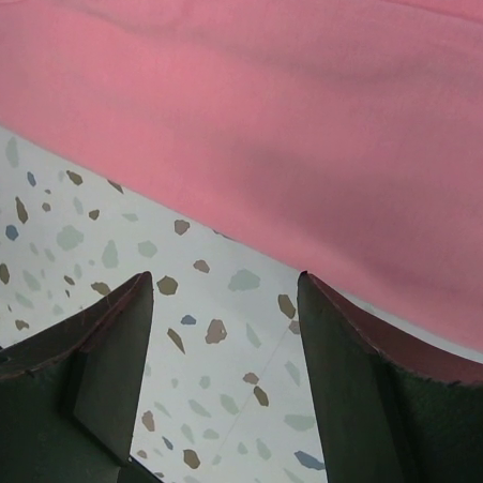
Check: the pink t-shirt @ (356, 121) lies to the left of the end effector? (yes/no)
no
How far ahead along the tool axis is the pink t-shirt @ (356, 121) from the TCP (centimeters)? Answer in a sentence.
For the fingertips to be even with the pink t-shirt @ (356, 121), the arm must advance 5.9 centimeters.
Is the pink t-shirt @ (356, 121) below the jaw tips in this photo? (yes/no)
No.
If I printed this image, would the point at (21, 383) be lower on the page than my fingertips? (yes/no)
Yes.
